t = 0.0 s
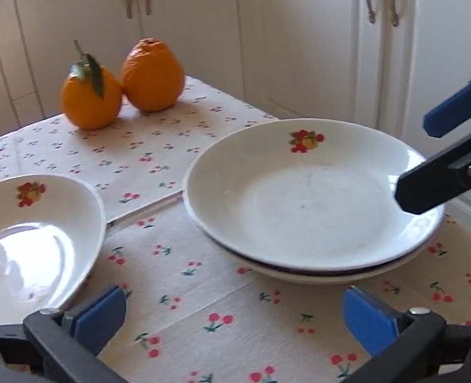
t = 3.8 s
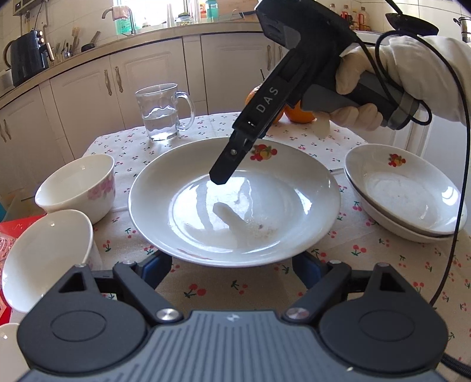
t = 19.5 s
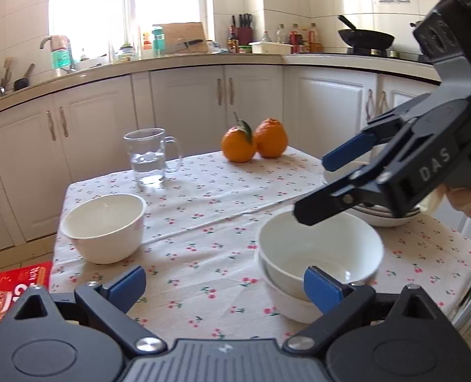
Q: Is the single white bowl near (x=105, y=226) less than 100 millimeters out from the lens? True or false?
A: False.
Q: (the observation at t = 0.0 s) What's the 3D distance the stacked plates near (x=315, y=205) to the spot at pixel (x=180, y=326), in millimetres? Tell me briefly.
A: The distance is about 131 millimeters.
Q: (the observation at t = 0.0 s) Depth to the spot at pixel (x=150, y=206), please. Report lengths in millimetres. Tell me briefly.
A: Looks like 300 millimeters.
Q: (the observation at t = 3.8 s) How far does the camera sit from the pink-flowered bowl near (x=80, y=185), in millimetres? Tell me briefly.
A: Depth: 239 millimeters.
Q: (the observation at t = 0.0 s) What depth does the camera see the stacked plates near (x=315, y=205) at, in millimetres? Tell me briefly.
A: Approximately 271 millimeters.
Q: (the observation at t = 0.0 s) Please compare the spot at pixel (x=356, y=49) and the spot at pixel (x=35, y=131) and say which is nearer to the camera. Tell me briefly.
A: The closer one is the spot at pixel (x=35, y=131).
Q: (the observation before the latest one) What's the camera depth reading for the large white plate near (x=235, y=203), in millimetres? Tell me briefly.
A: It's roughly 198 millimeters from the lens.
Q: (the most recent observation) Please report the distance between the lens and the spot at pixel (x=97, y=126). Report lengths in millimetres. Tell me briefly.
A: Roughly 1033 millimeters from the viewpoint.
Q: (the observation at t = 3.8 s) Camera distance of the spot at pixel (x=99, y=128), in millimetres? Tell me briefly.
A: The depth is 998 millimeters.
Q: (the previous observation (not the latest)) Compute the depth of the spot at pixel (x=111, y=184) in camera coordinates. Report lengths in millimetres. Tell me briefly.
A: It's about 217 millimeters away.
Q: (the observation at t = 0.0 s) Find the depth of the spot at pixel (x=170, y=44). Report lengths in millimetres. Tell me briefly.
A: The spot at pixel (x=170, y=44) sits about 1202 millimeters away.
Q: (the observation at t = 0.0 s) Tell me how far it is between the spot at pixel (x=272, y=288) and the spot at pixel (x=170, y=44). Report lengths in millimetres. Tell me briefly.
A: Estimated: 1152 millimeters.
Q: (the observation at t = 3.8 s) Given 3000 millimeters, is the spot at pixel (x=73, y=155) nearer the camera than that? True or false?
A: True.
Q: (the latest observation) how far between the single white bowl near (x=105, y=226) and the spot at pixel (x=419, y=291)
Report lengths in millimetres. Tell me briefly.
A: ~344 millimeters
